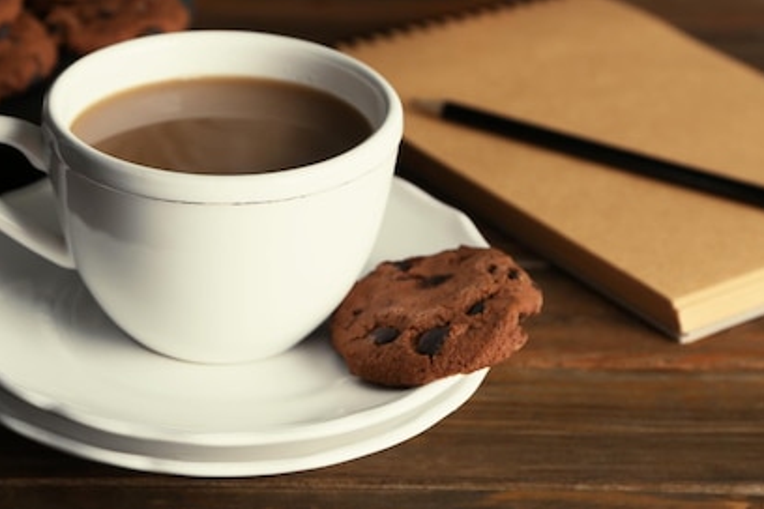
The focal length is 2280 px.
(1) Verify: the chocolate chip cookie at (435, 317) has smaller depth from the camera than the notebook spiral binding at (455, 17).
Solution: yes
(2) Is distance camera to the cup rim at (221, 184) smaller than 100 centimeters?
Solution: yes
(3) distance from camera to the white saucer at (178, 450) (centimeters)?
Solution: 56.1 centimeters
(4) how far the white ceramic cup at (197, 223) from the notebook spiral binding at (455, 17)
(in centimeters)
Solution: 30.8 centimeters
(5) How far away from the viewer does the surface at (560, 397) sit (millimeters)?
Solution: 615 millimeters
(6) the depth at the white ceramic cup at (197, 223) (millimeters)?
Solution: 571 millimeters
